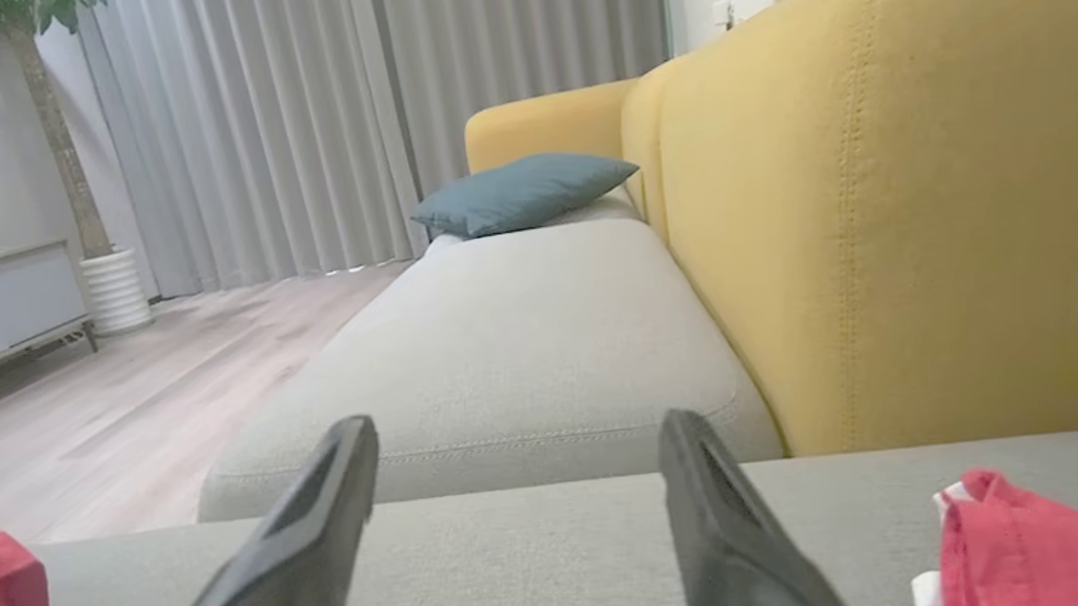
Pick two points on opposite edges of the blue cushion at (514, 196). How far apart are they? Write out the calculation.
Actual size ~ 52.0 cm
Endpoints: (428, 226), (621, 161)
Size in the image = sqrt((621 - 428)**2 + (226 - 161)**2) = 204 px
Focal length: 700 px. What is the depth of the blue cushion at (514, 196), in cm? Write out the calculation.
Distance = focal length * actual size / size in the image = 700 * 52.0 / 204 = 178.4 cm
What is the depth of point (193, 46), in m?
3.61
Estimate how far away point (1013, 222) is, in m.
0.46
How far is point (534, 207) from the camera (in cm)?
169.3
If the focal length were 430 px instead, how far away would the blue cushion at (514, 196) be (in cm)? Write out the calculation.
Distance = focal length * actual size / size in the image = 430 * 52.0 / 204 = 109.6 cm
